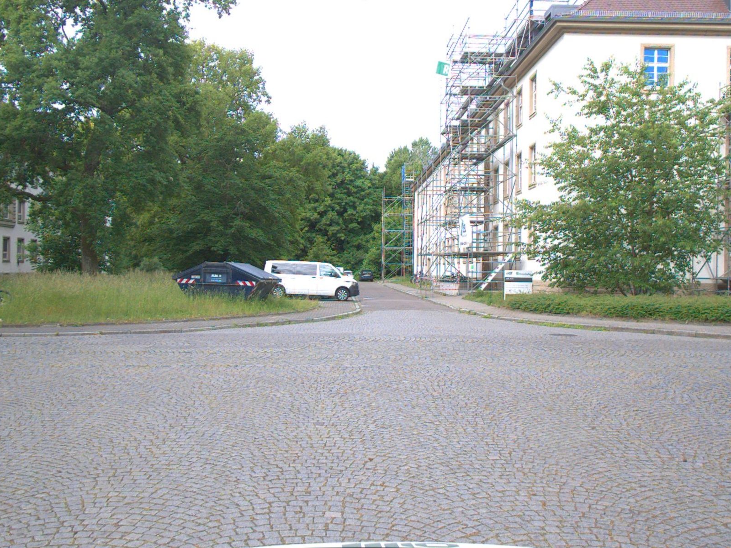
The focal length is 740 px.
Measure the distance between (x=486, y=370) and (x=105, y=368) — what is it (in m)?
5.77

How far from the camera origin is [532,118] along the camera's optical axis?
125 feet

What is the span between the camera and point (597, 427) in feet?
24.2

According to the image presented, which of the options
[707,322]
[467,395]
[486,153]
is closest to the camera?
[467,395]

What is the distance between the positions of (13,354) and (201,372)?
4.49 m

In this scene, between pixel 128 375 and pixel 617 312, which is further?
pixel 617 312

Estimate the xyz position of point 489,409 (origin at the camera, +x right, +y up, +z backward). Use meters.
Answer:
(1.37, -1.43, -8.15)

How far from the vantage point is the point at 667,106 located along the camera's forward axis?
2836cm

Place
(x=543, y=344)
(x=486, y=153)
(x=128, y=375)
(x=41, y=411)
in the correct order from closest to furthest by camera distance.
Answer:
(x=41, y=411)
(x=128, y=375)
(x=543, y=344)
(x=486, y=153)

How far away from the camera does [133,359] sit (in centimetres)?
1233

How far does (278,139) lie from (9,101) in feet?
85.6

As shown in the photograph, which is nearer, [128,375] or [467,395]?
[467,395]

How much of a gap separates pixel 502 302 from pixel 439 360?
1879 cm

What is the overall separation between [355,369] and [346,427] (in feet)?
12.6

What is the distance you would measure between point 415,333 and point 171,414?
32.9ft

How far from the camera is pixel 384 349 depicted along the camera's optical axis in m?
14.1

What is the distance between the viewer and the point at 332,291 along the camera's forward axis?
39048 millimetres

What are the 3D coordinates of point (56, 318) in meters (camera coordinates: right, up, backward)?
(-8.56, -1.18, -20.37)

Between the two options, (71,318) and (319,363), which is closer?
(319,363)

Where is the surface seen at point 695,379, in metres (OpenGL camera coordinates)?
(4.82, -1.47, -10.81)

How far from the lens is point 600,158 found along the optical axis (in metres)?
27.2

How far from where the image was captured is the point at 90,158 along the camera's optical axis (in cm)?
3882

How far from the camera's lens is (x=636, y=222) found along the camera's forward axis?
2739 cm
